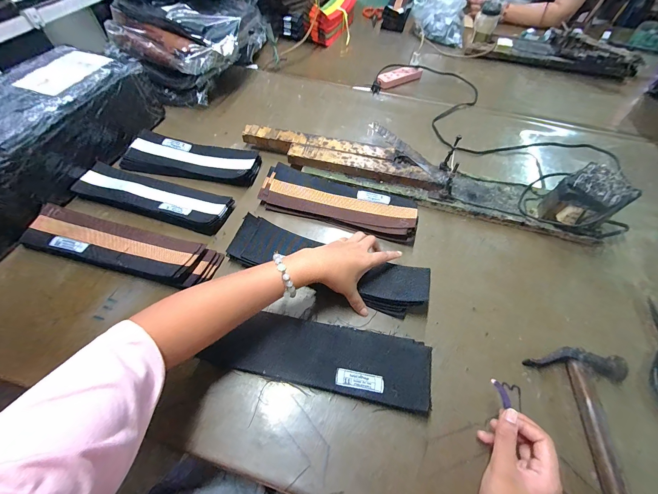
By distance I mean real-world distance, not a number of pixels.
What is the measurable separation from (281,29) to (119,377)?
112.6 cm

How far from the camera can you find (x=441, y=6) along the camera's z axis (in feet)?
3.220

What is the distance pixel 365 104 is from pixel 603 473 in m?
0.807

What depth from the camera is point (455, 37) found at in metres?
1.010

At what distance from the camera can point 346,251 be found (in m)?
0.394

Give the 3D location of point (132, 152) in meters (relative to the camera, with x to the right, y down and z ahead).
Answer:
(-0.410, -0.198, 0.591)

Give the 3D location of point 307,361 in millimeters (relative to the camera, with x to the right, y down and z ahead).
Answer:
(-30, 158, 391)

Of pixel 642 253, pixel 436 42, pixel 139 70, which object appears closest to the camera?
pixel 642 253

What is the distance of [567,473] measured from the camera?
1.114ft

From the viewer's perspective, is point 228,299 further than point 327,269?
No

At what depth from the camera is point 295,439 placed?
35.0 centimetres

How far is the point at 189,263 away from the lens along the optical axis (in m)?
0.456

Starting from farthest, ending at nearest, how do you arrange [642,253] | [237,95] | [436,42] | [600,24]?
[600,24] → [436,42] → [237,95] → [642,253]

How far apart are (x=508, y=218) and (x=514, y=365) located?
0.879 feet

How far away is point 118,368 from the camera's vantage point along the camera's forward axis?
0.235 meters

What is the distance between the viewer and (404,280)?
440 mm

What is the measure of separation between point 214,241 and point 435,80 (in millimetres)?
855

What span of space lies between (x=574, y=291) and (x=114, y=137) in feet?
2.987

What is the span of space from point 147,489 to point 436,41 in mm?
1408

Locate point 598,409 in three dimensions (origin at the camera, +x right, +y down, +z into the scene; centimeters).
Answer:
(34.7, 20.9, 36.4)

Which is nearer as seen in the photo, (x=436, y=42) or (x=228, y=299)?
(x=228, y=299)

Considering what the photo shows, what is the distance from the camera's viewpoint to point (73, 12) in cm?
125.5

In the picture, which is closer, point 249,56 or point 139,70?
point 139,70
